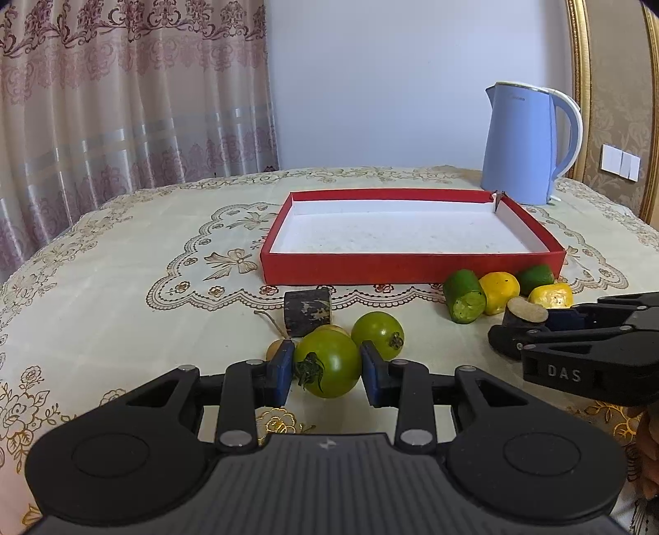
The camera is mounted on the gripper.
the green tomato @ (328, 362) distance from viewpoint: 12.8 cm
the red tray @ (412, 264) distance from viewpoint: 26.3 cm
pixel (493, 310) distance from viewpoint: 23.2 cm
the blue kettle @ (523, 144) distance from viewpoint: 43.9 cm
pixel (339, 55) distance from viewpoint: 104.0 cm
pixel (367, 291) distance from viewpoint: 27.5 cm
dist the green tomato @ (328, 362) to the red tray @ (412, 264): 16.1 cm
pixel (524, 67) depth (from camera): 74.1 cm
